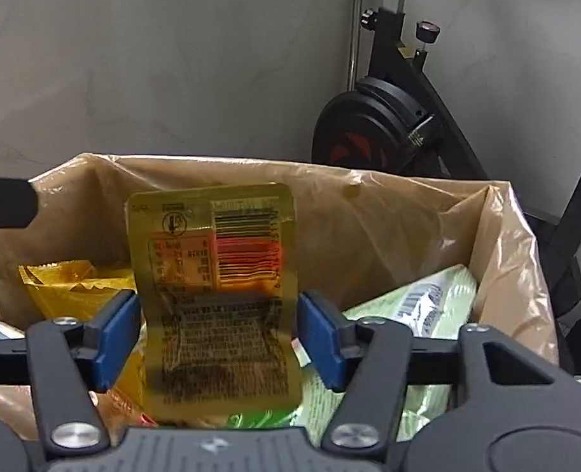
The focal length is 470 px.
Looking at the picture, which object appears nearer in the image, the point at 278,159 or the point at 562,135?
the point at 562,135

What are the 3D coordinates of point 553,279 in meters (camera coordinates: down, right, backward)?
(0.100, 0.533, -0.856)

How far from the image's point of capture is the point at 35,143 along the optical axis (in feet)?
3.345

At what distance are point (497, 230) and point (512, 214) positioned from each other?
12 millimetres

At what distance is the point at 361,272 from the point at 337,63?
127.1 cm

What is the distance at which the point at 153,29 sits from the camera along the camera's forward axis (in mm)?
1069

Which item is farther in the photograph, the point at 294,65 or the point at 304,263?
the point at 294,65

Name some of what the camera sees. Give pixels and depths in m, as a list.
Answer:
- pale green pack (415, 308): 0.215 m
- yellow-green snack packet (217, 302): 0.136 m
- orange-yellow packet (70, 288): 0.255 m
- lined bin (510, 245): 0.204 m

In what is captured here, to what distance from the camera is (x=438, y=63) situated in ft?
4.085

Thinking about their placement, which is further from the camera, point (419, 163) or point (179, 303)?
point (419, 163)

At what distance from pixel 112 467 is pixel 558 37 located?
1.158 m

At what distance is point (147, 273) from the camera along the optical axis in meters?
0.131

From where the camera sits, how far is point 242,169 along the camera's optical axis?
0.295 m

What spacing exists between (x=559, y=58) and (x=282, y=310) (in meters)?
1.082

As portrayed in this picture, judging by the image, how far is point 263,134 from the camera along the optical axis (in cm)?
137.1

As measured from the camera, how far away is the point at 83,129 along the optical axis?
1074 mm

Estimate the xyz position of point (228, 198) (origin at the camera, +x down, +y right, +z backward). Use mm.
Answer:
(-10, -17, -130)

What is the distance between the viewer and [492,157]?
119.9 cm
